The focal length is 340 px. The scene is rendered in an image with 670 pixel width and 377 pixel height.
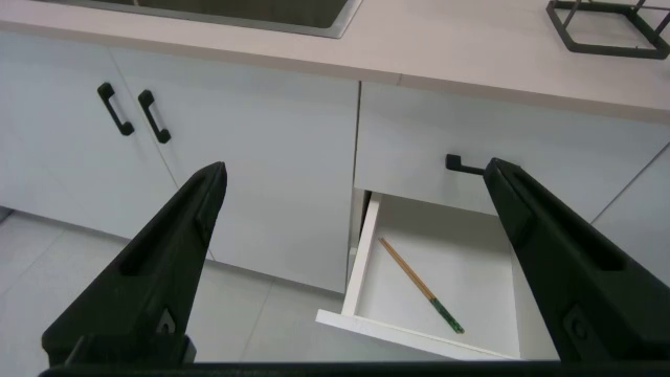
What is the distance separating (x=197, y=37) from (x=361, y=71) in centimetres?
24.0

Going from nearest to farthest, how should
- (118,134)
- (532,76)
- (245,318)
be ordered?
(532,76), (118,134), (245,318)

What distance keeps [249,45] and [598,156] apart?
1.552 feet

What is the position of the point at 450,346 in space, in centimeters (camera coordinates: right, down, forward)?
(14.8, 19.4, 42.7)

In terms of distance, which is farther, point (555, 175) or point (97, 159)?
point (97, 159)

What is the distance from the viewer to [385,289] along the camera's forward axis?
0.670 m

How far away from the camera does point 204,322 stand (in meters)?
0.985

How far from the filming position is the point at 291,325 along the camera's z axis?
3.213 feet

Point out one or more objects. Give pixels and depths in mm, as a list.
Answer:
- chopstick (419,285): 669 mm
- drawer (440,283): 677 mm

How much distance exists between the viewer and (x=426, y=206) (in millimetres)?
794

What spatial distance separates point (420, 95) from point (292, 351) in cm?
79.0

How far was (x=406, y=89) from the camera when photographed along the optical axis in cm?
42.2

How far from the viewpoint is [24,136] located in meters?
0.773

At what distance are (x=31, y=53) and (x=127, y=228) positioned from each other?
21.82 inches

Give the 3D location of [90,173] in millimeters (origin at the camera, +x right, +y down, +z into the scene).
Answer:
(-584, -45, 816)

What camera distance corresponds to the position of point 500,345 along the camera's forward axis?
1.968 feet

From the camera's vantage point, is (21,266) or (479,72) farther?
(21,266)

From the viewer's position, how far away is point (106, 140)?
2.291 ft
